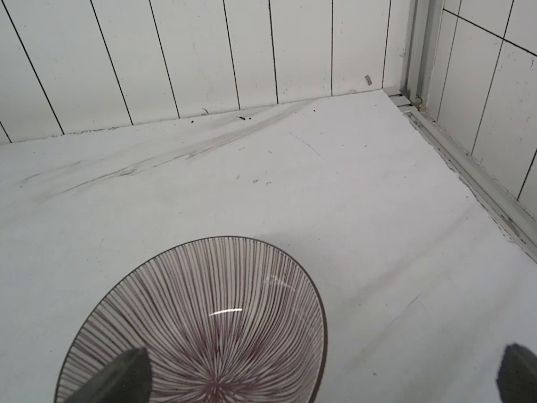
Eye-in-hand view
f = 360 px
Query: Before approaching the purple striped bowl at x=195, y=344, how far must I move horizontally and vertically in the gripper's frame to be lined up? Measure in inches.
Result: left 2.8in / down 3.4in
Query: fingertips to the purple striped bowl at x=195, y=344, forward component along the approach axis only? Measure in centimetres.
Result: 7.5cm
